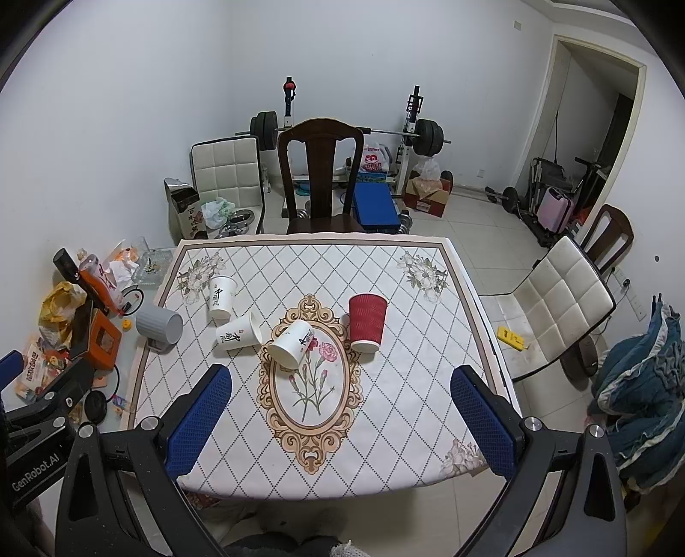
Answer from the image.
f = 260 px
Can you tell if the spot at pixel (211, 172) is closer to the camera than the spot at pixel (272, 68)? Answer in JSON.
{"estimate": true}
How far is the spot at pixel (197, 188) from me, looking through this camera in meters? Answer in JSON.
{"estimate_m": 1.27}
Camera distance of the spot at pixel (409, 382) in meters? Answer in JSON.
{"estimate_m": 0.52}
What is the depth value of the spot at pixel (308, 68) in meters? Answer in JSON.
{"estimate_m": 1.51}
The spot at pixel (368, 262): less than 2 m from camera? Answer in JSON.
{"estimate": true}
